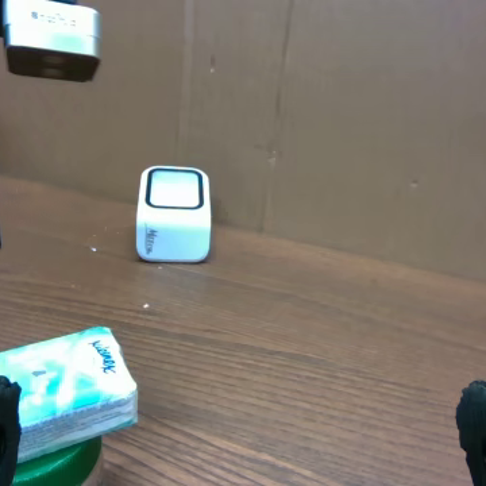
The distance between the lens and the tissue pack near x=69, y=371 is 20.5 cm.
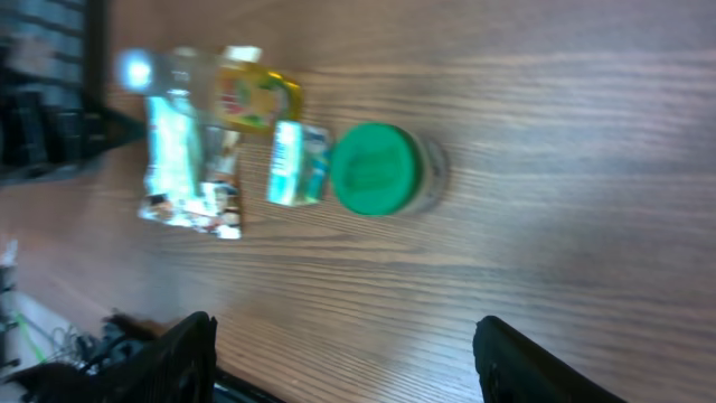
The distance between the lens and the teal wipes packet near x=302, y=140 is 32.5 cm.
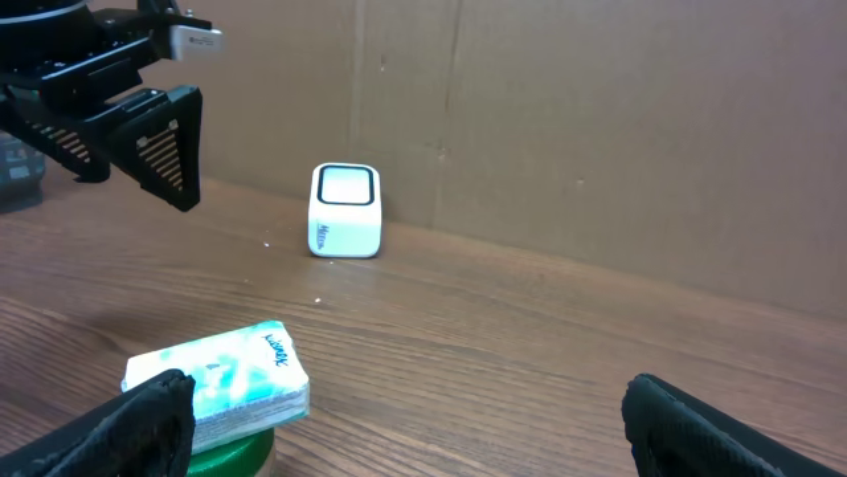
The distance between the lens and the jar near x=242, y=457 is 18.8 cm.
